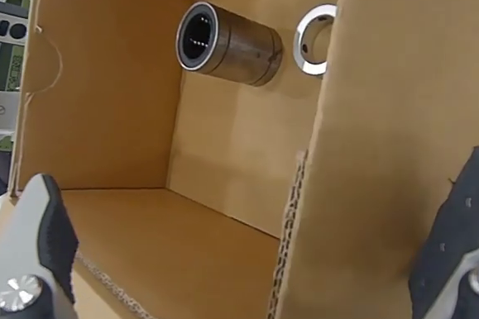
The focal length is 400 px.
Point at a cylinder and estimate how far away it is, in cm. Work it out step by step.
Position in the image: (227, 44)
Edges: (177, 30), (281, 64)
Size in the image = sqrt((281 - 177)^2 + (64 - 30)^2) = 109 px
Actual size: about 8.4 cm
Distance = focal length * actual size / size in the image = 400 * 8.4 / 109 = 30.8 cm
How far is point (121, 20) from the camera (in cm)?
37.0
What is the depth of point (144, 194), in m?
0.379
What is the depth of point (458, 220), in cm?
9.1
